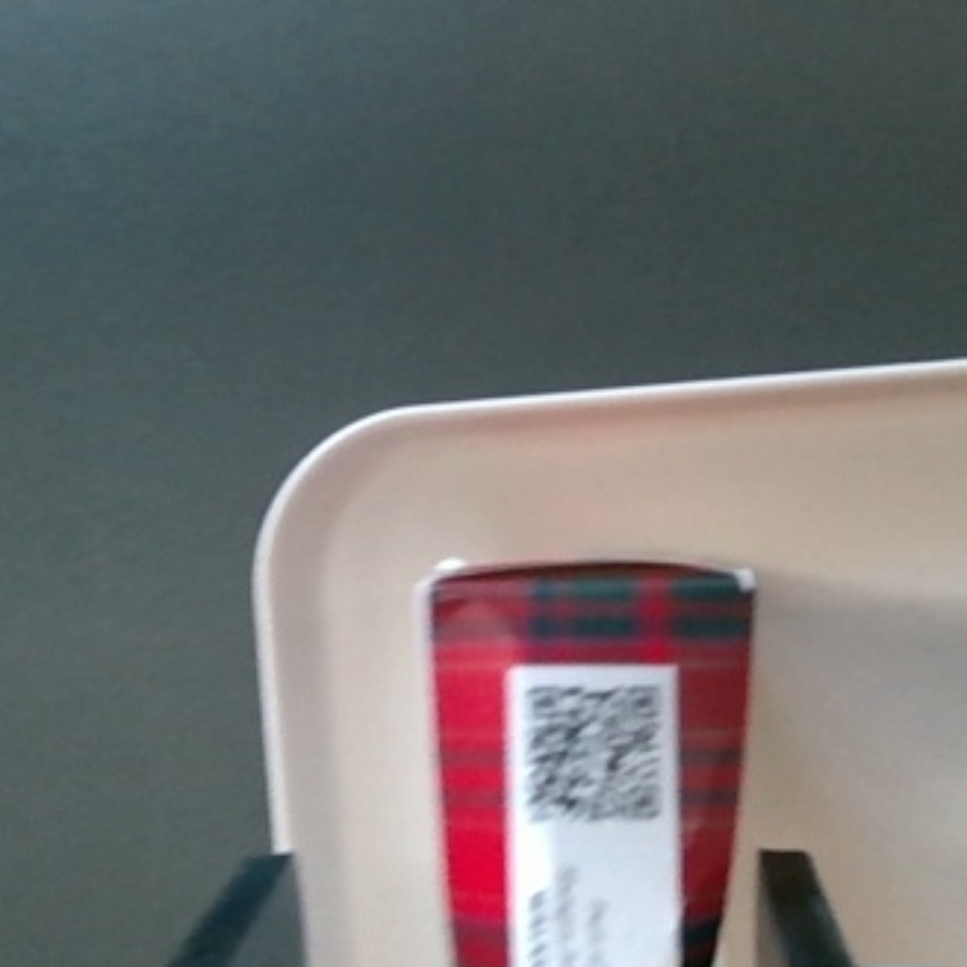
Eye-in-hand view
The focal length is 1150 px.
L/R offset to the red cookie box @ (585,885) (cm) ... right 1.0
